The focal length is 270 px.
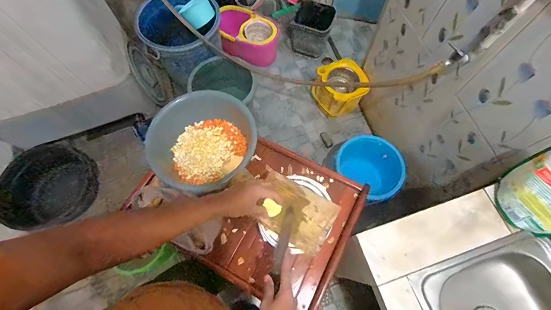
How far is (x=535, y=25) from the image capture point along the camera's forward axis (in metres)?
0.587

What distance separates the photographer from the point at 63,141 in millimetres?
1463

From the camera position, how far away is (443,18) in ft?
2.733

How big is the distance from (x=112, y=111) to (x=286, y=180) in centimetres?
127.1

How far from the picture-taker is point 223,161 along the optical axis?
0.836 m

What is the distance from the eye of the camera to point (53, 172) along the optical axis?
1432mm

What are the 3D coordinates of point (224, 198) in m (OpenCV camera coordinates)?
(-0.107, 0.094, 0.571)

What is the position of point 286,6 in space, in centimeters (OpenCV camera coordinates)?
(8.2, -106.4, 189.2)

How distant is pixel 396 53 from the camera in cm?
111.1

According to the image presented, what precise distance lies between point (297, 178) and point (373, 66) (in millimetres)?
966

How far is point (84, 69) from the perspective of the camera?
4.140ft

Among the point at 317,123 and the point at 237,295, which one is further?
the point at 317,123

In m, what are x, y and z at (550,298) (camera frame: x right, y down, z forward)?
(0.788, 0.413, 0.742)

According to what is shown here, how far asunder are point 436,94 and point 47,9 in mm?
1527

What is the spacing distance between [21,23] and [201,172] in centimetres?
88.9

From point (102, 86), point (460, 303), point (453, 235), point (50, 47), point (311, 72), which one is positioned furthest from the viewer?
point (311, 72)

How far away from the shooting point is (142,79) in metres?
1.446

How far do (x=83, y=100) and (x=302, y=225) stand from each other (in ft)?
4.328

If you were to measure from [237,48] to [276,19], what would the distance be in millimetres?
474

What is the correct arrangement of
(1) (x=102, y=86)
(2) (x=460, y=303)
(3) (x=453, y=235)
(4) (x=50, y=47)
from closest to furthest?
(3) (x=453, y=235) → (2) (x=460, y=303) → (4) (x=50, y=47) → (1) (x=102, y=86)

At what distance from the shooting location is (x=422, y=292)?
2.180 ft

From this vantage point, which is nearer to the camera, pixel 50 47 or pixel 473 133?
pixel 473 133

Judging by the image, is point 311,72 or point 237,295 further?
point 311,72
